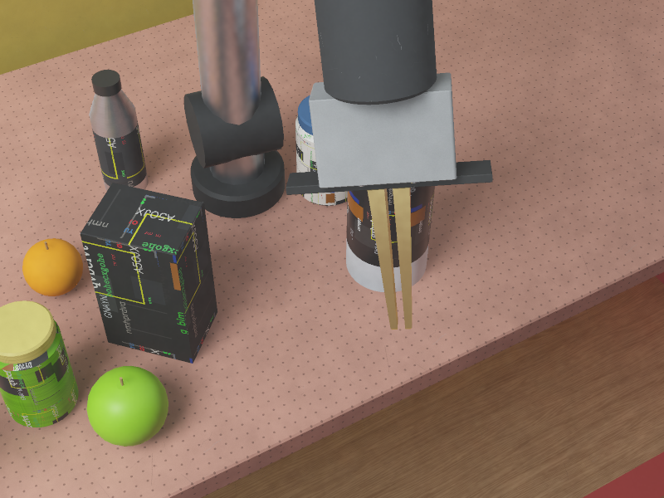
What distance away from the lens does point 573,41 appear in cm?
139.7

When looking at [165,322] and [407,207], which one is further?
[165,322]

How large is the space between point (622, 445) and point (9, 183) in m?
1.33

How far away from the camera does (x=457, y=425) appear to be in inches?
80.58

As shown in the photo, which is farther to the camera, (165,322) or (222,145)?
(222,145)

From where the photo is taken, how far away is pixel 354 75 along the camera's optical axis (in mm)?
610

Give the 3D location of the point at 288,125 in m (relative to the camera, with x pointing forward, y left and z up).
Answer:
(1.277, 0.054, 0.153)

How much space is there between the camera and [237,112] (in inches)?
42.36

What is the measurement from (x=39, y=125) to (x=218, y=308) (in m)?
0.38

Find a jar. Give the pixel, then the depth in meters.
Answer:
[34, 366], 0.909 meters

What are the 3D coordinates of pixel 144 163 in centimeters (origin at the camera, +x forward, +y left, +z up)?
(118.5, 21.6, 9.9)

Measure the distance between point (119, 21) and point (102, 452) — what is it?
0.69 metres

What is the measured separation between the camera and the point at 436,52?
1379 millimetres

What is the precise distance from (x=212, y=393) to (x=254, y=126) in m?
0.29

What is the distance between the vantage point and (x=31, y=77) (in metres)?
1.34

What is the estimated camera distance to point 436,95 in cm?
62.8

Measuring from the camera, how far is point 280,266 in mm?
1119

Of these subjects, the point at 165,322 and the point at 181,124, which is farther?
the point at 181,124
